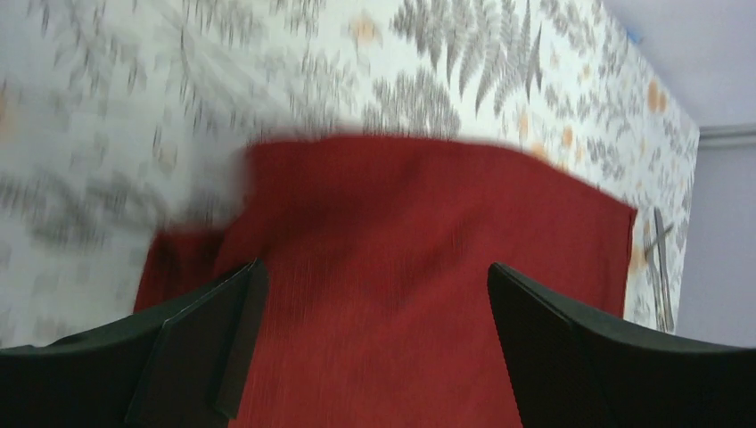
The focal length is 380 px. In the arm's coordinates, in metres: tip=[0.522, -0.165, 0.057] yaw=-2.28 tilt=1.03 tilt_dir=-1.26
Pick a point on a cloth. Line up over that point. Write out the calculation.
Cloth: at (379, 222)
Where the gripper would land: (321, 255)
Gap right in the image ≈ 0.034 m
Gap up in the image ≈ 0.014 m
Image right, in the arm's axes = (cos(yaw), sin(yaw)) = (cos(-2.28), sin(-2.28)) = (-0.651, -0.759)
Image up, in the arm's axes = (-sin(yaw), cos(yaw)) = (0.759, -0.651)
Move = gap right × image right + gap up × image up = 0.034 × (-0.651, -0.759) + 0.014 × (0.759, -0.651) = (-0.012, -0.035) m
Goal = tip + move = (0.522, -0.165) + (-0.012, -0.035) = (0.510, -0.200) m
Length of the move = √((-0.012)² + (-0.035)²) = 0.037 m
Lined up already (within 0.02 m)? 0.037 ≥ 0.02, so no
